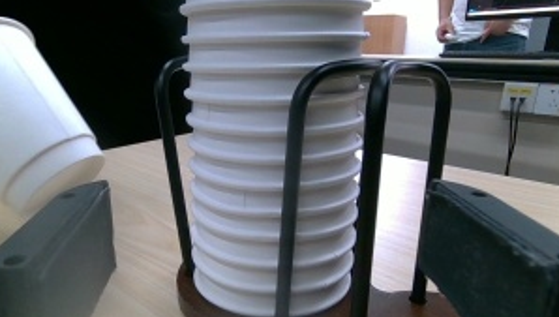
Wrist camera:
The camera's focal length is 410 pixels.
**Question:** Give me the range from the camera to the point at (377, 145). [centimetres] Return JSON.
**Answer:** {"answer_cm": 14.4}

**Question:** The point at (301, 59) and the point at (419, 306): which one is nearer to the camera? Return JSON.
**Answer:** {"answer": "point at (301, 59)"}

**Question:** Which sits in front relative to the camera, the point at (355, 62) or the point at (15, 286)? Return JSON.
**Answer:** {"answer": "point at (15, 286)"}

